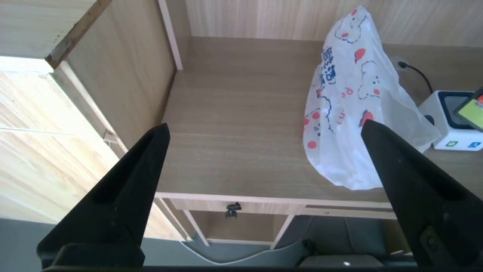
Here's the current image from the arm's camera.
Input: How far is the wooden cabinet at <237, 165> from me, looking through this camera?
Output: 49.1 centimeters
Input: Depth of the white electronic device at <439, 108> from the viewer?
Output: 50.6 centimeters
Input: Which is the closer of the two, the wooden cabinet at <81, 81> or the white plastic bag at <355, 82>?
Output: the wooden cabinet
